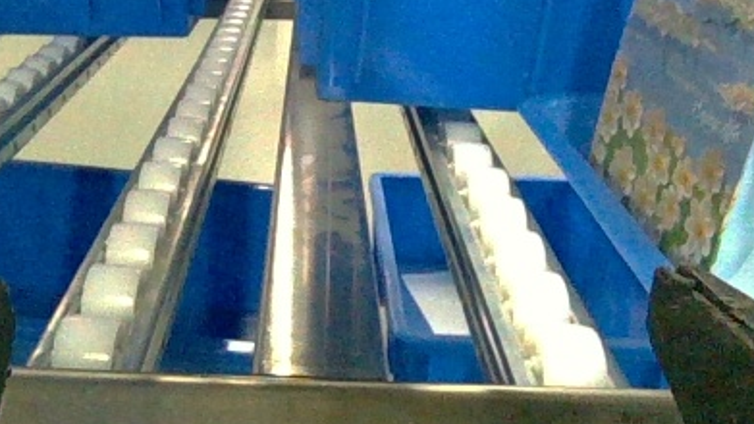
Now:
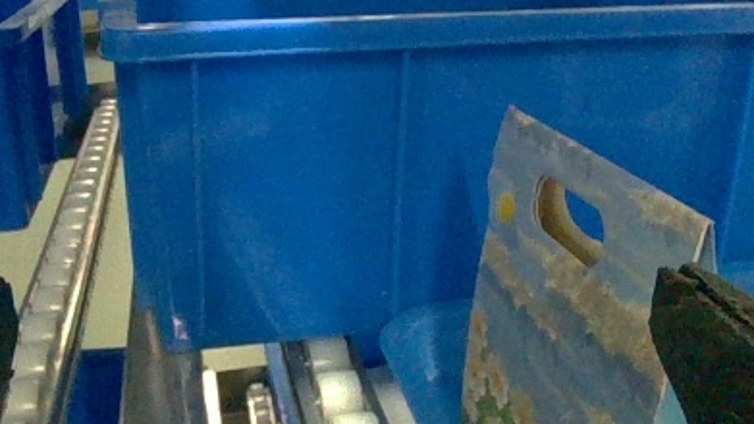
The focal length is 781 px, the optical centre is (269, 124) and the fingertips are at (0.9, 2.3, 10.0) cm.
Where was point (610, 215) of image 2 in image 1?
out of view
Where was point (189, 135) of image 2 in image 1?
out of view
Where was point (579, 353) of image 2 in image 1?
[720, 45]
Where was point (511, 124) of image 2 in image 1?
out of view
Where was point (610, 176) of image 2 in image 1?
out of view
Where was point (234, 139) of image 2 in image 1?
out of view
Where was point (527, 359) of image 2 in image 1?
[666, 75]
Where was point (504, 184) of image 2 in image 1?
out of view
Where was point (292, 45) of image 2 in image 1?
out of view
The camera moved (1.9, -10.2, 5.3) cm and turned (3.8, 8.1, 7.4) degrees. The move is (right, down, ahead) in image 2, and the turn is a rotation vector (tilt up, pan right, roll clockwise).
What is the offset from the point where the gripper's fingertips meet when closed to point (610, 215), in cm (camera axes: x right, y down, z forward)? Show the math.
Same point in image 1: out of view, so can't triangulate
Estimated depth ~ 23.5 cm
Right of the camera = (x - centre x) * depth / focal length = (610 - 269) * 23.5 / 781 = 10.3 cm
Down from the camera = (y - centre y) * depth / focal length = (215 - 124) * 23.5 / 781 = 2.7 cm
Offset = (right, down, depth) - fingertips = (10.3, 2.7, 23.5) - (0.9, 2.3, 10.0) = (9.4, 0.4, 13.5) cm
Would closing now pinch that exact spot? no
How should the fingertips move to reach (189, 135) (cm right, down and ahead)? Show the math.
Same point in image 1: out of view, so can't triangulate
Estimated depth ~ 36.4 cm
Right of the camera = (x - centre x) * depth / focal length = (189 - 269) * 36.4 / 781 = -3.7 cm
Down from the camera = (y - centre y) * depth / focal length = (135 - 124) * 36.4 / 781 = 0.5 cm
Offset = (right, down, depth) - fingertips = (-3.7, 0.5, 36.4) - (0.9, 2.3, 10.0) = (-4.6, -1.8, 26.4) cm
Would closing now pinch that exact spot? no
